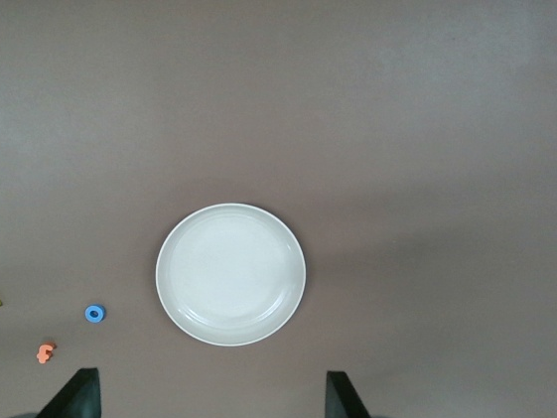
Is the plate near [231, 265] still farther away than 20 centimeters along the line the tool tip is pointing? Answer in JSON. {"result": true}
